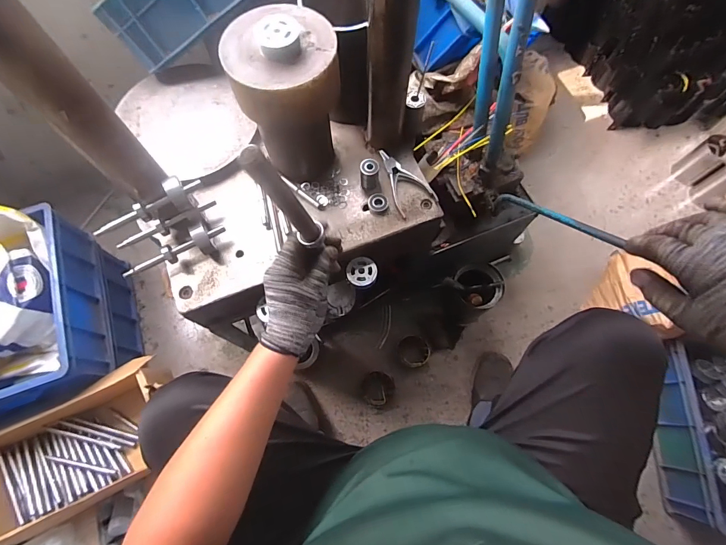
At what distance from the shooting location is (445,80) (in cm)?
77.1

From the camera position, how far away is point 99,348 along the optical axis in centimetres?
81.6

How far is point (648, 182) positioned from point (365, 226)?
3.554ft

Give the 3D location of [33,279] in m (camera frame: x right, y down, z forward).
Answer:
(-0.706, 0.015, 0.787)

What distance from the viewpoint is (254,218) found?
2.057 ft

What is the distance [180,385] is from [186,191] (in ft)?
0.91

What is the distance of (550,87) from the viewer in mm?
1073

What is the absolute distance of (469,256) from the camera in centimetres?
101.1

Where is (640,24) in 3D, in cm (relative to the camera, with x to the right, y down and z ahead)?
(82.8, -74.1, 109.8)

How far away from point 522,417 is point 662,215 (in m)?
0.94

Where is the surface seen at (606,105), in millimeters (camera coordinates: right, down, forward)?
(839, -578, 1268)

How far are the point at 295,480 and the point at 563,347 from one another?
0.45 m

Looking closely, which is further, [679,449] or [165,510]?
[679,449]

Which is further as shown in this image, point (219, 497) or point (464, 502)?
point (219, 497)

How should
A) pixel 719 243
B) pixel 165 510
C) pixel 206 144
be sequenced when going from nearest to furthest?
1. pixel 719 243
2. pixel 165 510
3. pixel 206 144

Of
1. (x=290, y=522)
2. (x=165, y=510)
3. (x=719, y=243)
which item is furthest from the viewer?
(x=290, y=522)

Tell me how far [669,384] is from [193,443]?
98.9 centimetres

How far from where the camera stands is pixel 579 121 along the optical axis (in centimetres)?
124.0

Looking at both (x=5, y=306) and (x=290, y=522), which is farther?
(x=5, y=306)

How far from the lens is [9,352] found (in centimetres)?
78.6

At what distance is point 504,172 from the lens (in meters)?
0.77

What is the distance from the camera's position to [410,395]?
937mm

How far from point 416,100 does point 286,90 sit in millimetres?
267
